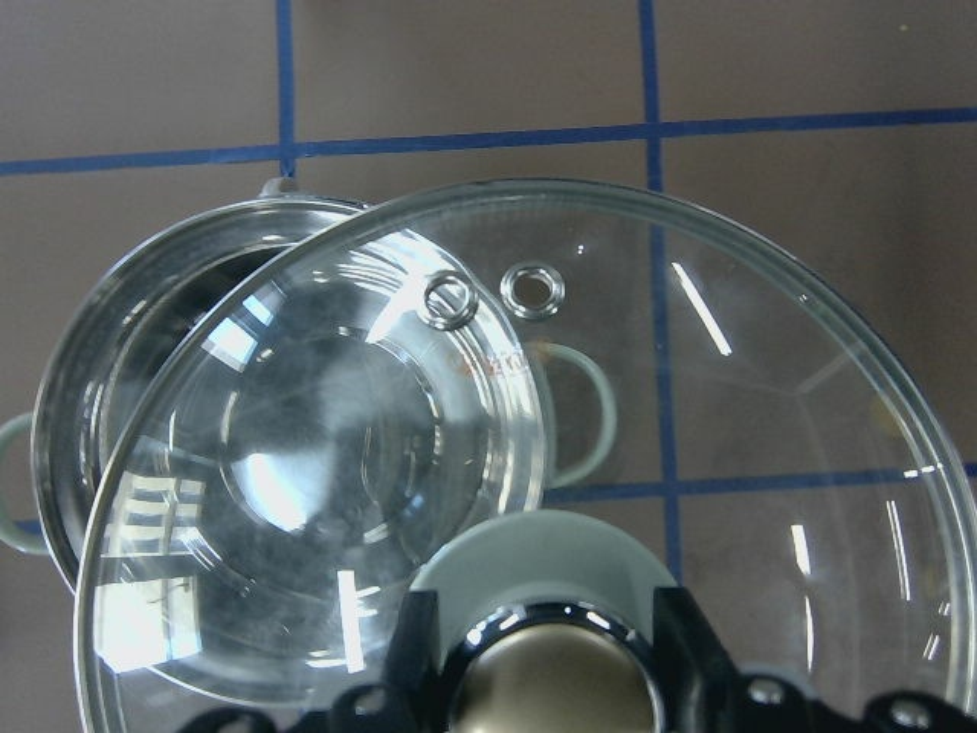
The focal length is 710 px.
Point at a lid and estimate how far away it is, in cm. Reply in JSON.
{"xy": [748, 469], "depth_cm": 45.2}
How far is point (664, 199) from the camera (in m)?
0.205
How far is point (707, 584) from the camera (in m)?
0.454
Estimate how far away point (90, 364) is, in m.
0.338
